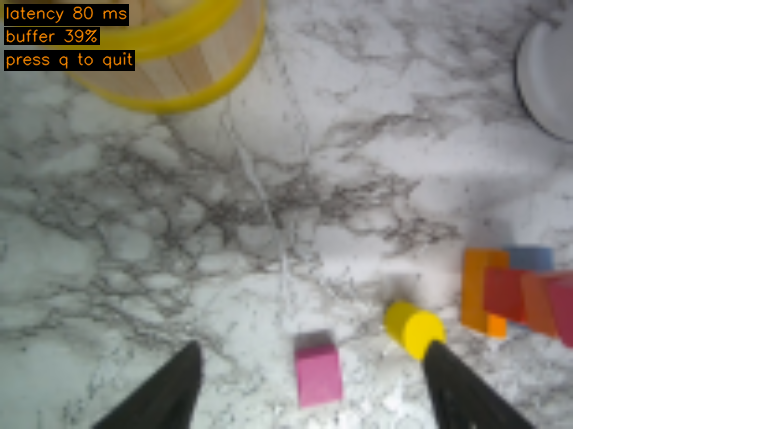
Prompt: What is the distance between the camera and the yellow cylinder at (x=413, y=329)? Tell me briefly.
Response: 15.0 centimeters or so.

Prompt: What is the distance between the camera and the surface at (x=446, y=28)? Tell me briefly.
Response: About 21.2 centimeters.

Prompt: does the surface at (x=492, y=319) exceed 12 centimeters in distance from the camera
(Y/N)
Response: Y

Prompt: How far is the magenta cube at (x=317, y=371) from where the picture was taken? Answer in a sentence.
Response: The camera is 16.1 centimeters from the magenta cube at (x=317, y=371).

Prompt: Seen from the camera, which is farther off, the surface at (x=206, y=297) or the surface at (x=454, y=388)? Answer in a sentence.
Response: That's the surface at (x=206, y=297).

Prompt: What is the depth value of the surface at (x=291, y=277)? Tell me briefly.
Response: Close to 18.3 centimeters.

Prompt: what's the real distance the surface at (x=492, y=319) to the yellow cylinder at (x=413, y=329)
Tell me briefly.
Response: Best guess: 6.0 centimeters.

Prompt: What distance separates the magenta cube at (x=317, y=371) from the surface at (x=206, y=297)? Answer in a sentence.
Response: I get 9.2 centimeters.

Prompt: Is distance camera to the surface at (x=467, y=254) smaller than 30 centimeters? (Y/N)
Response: Y

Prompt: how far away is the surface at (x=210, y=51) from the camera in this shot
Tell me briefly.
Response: Close to 16.0 centimeters.

